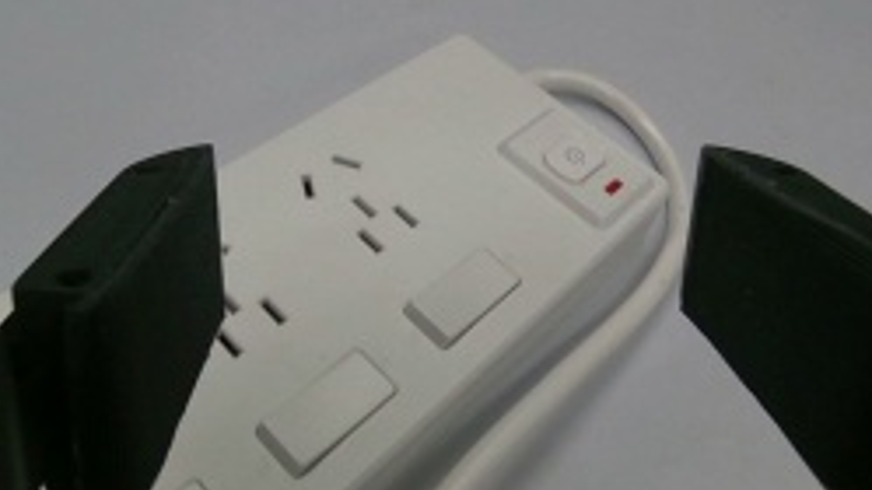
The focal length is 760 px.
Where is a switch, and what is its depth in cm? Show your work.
Location: (337, 404)
Opposite edges: (276, 453), (373, 367)
Size in the image = √((373 - 276)² + (453 - 367)²) = 130 px
Actual size ≈ 2.8 cm
Depth = focal length · actual size / size in the image = 760 · 2.8 / 130 = 16.4 cm
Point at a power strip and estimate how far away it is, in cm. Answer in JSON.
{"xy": [436, 215], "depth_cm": 20.2}
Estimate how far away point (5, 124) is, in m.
0.23
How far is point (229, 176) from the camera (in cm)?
20.2
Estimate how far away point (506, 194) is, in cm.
21.0
